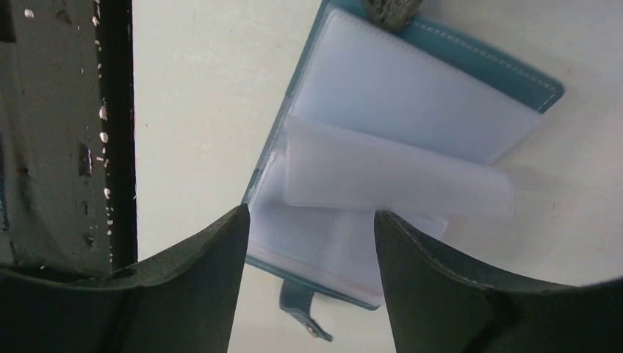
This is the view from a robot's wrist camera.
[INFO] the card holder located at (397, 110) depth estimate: 13.3 centimeters
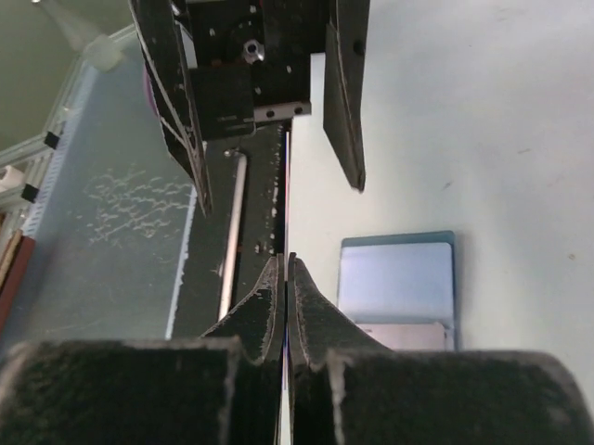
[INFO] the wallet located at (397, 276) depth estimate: 34.5 centimeters
